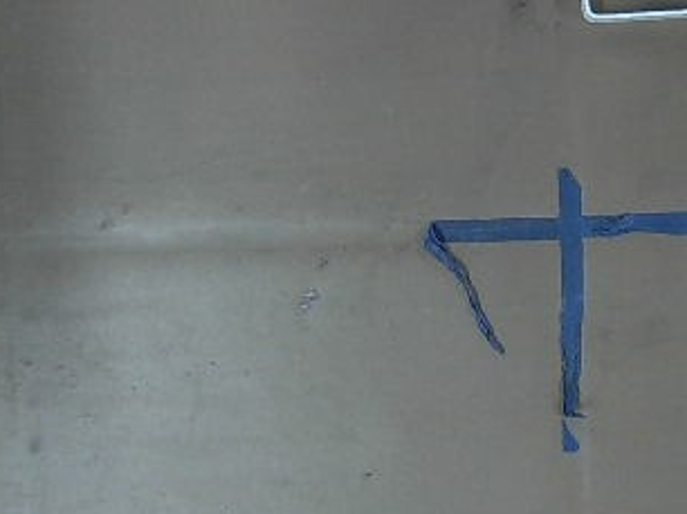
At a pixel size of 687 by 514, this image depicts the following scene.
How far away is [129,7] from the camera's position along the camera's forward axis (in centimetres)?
47.3

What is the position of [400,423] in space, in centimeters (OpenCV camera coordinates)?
(2.6, 7.5, 47.6)

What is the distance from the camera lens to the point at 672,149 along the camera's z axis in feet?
1.47

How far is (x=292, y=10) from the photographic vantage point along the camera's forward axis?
46.4 cm

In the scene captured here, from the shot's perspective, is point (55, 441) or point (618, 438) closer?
point (618, 438)

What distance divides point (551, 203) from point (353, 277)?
0.09 meters

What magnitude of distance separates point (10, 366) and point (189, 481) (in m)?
0.10

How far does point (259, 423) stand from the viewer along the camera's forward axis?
1.589ft

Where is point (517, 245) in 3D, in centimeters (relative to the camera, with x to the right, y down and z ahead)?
(7.7, -0.5, 46.1)

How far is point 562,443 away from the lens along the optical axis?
1.533ft

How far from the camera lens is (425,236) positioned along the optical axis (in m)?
0.47

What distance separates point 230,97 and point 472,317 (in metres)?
0.15

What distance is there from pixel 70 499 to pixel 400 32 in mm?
260

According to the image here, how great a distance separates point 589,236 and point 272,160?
0.14 metres

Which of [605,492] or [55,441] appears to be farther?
[55,441]

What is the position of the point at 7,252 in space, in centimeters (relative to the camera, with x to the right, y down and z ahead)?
(-14.9, -0.2, 49.1)

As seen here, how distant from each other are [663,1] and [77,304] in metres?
0.29

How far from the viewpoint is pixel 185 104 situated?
47.4 cm

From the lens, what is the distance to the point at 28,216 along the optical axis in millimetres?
488

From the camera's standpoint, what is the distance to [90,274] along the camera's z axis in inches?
19.18
